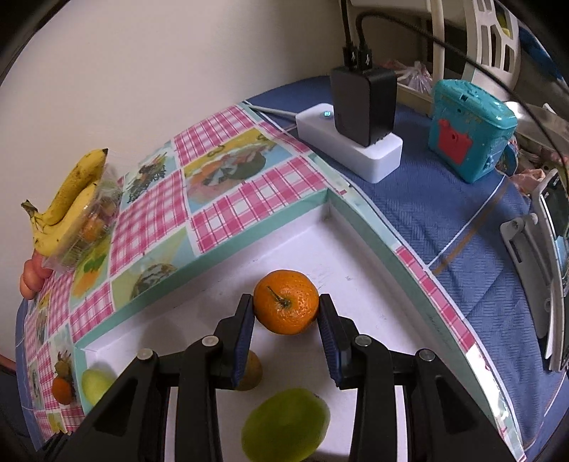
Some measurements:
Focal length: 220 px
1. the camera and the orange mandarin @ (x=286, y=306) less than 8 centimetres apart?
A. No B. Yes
A
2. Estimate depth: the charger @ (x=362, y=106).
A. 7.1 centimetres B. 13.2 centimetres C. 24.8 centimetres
B
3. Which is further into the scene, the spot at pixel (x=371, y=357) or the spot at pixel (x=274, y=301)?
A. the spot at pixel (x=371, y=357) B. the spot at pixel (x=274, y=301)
B
